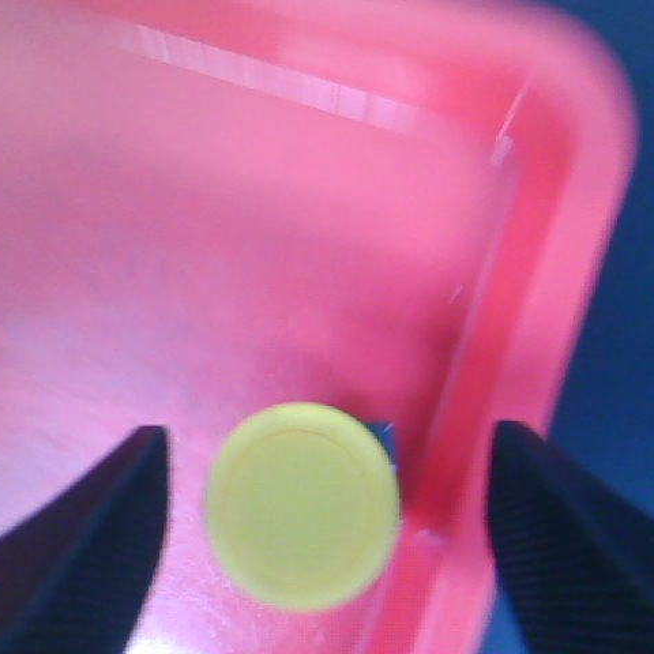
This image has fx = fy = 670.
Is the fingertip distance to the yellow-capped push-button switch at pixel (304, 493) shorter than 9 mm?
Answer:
No
